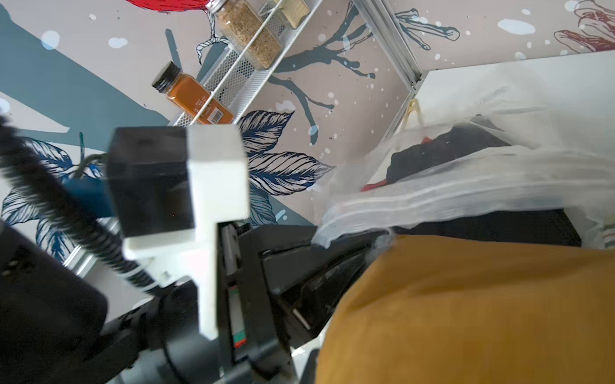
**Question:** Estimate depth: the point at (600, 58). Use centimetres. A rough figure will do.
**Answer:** ~43cm

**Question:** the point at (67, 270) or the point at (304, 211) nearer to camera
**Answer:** the point at (67, 270)

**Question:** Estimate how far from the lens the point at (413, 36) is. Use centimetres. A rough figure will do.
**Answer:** ~71cm

